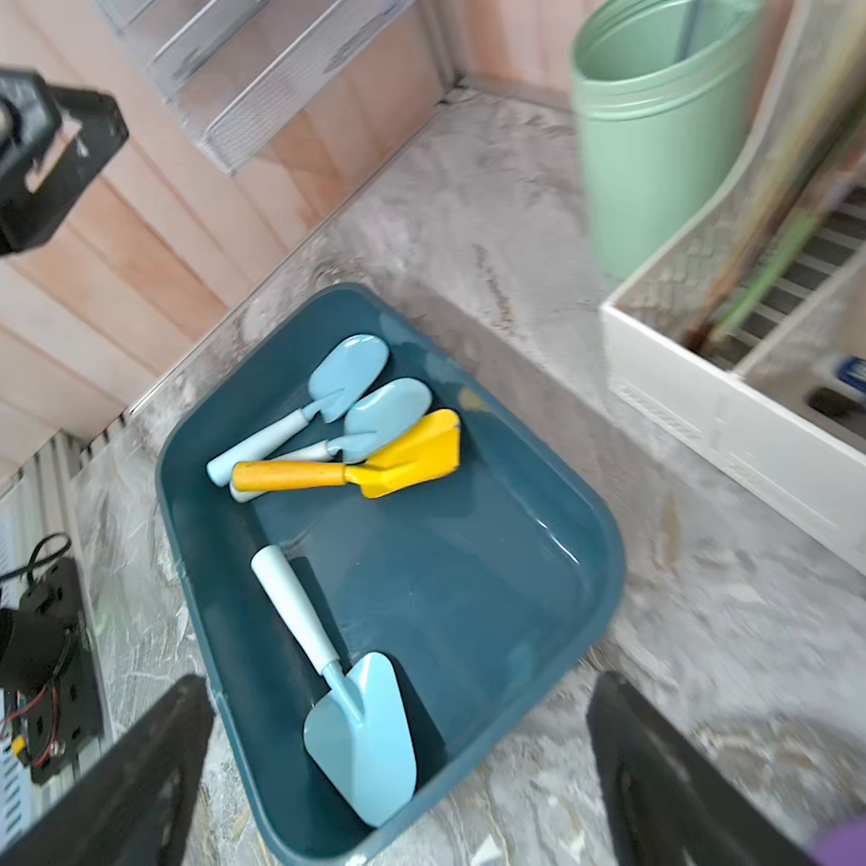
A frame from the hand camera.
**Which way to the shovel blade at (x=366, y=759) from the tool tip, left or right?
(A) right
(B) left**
B

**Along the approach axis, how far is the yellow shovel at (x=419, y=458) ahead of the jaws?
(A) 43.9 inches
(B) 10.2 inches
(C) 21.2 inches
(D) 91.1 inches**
B

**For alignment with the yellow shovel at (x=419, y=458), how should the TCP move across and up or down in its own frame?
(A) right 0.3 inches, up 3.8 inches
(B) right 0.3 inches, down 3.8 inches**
B

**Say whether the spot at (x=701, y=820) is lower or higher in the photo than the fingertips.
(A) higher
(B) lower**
B

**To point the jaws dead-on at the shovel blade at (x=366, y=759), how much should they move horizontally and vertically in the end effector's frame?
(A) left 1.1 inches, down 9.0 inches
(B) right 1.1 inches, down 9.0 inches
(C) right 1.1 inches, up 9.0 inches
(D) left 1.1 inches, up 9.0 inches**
A

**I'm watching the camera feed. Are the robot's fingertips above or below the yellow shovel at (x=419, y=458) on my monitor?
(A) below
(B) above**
A

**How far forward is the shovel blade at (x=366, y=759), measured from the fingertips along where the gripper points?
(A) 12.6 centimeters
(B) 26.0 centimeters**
A

